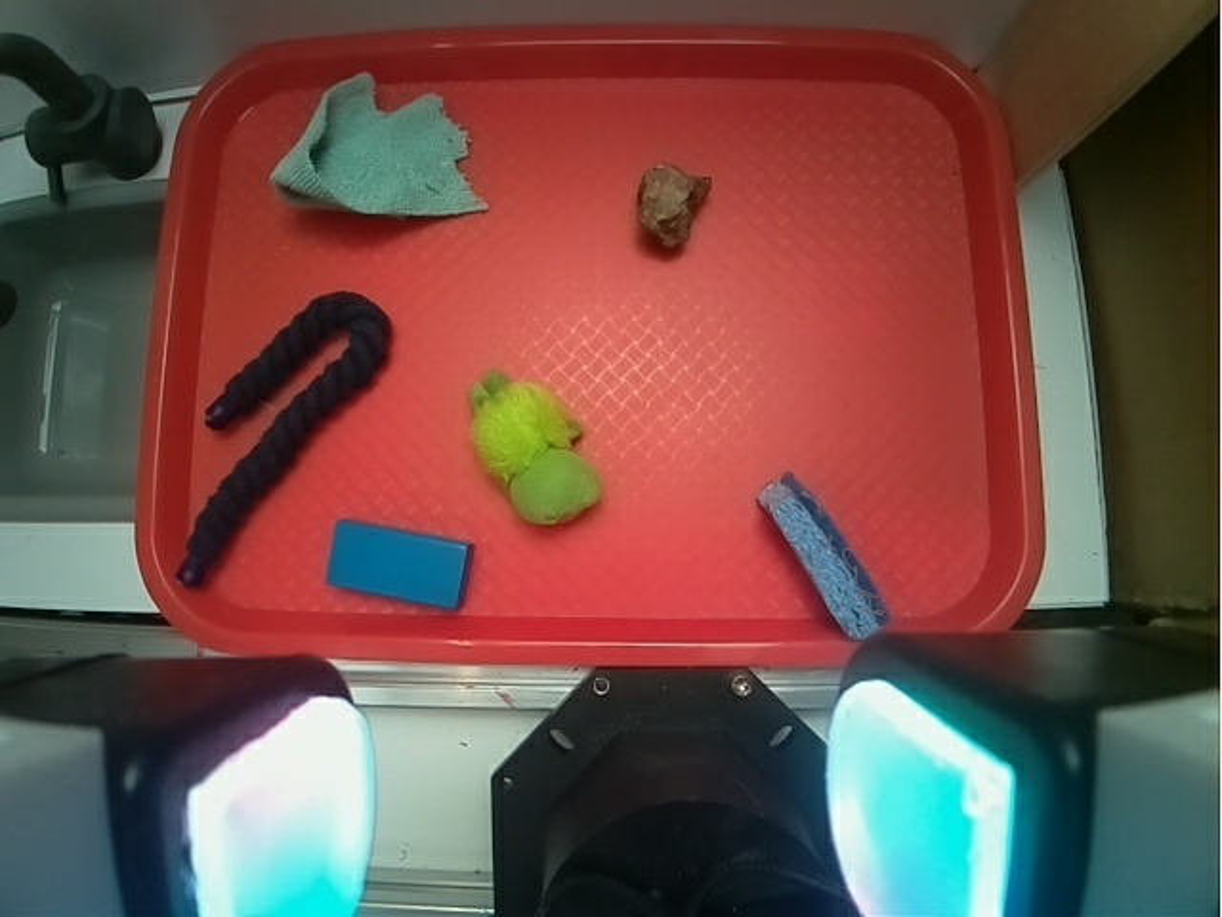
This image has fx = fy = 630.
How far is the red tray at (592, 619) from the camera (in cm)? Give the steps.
Physical size: about 43.0 cm
Edges: (151, 346), (1030, 346)
Apparent size = 1030 - 151 = 879 px
Distance = focal length * physical size / apparent size = 630 * 43.0 / 879 = 30.8 cm
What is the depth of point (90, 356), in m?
0.33
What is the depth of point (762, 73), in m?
0.32
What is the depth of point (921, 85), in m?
0.31
